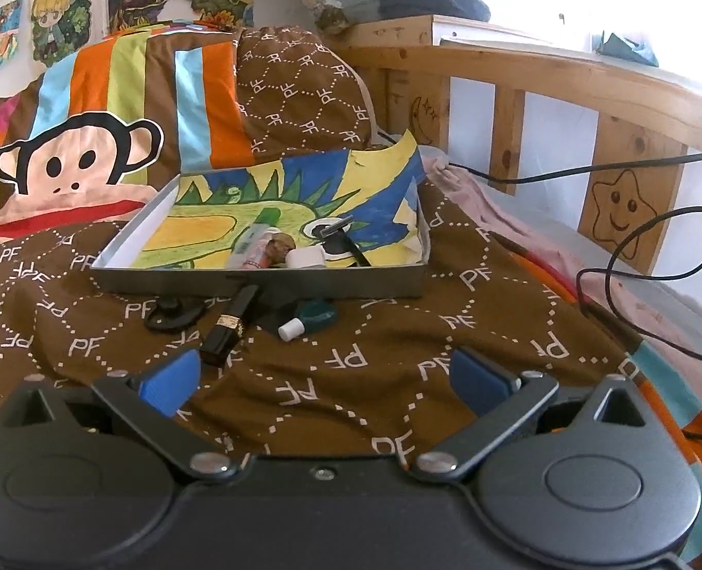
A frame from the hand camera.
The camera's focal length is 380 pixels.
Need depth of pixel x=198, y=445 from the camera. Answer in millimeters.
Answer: approx. 60 mm
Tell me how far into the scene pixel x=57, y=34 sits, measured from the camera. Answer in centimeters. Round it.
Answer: approx. 81 cm
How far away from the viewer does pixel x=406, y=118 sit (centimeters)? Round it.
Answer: approx. 75 cm
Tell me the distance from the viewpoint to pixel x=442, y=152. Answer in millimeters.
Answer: approx. 661 mm
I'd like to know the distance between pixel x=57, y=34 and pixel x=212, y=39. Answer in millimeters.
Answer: approx. 790 mm
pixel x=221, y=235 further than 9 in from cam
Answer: yes
